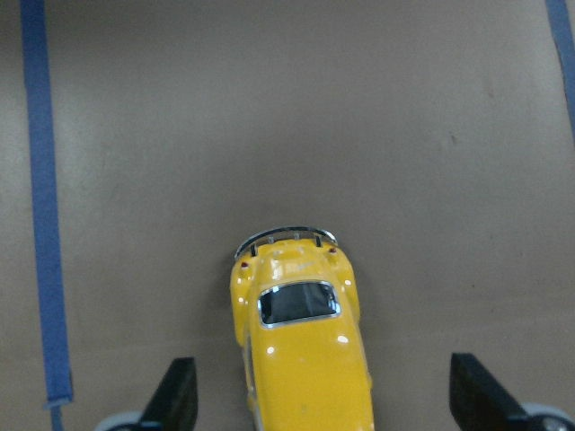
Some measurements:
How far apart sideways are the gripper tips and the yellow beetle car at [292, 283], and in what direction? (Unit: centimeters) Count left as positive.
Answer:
+1.1
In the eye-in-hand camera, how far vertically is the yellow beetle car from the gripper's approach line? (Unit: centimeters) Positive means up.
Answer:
+3.5
